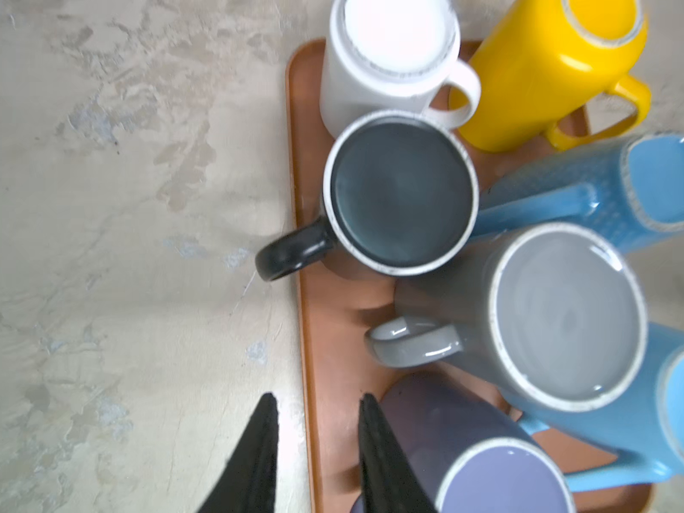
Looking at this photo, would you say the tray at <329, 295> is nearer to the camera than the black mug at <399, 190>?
Nope
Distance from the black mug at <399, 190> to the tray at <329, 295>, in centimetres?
~11.0 centimetres
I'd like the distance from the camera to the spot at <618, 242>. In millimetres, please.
~165 millimetres
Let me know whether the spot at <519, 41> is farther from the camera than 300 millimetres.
Nope
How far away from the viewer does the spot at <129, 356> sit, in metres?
~0.207 metres
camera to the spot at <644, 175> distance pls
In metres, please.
~0.155 metres
